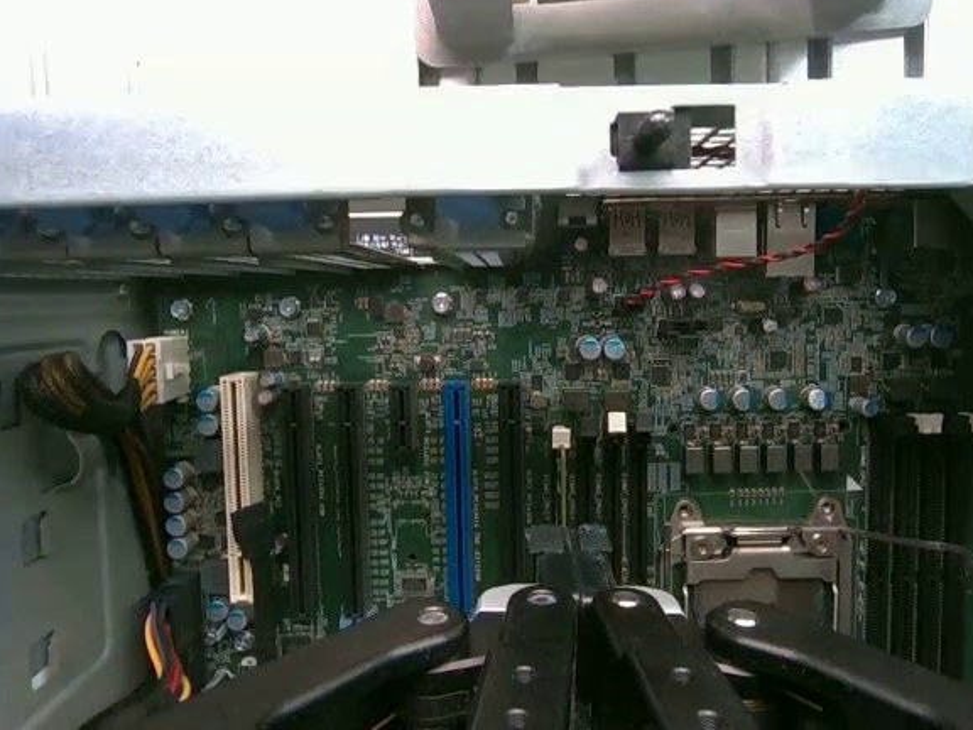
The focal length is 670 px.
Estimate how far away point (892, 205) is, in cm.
23.8
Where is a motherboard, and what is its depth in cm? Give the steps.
Position in the image: (414, 416)
Edge pixels: (166, 453), (965, 406)
Apparent span = √((965 - 166)² + (453 - 406)²) = 800 px
Real span ≈ 31.3 cm
Distance = focal length · real span / apparent span = 670 · 31.3 / 800 = 26.2 cm
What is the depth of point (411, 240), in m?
0.148
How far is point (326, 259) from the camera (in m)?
0.182
